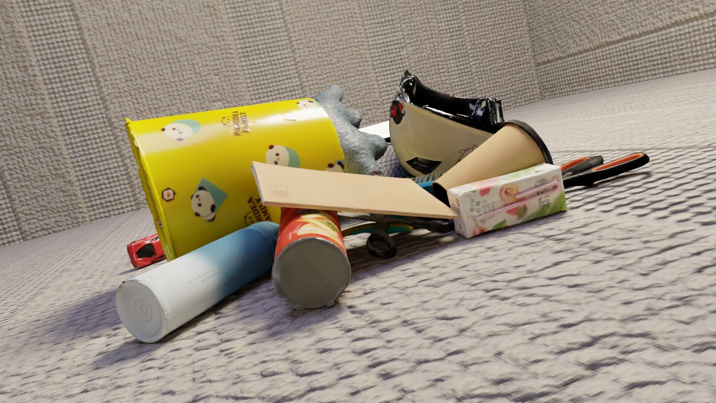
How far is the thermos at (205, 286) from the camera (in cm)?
56.6
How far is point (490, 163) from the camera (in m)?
0.584
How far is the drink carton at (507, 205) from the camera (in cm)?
57.1
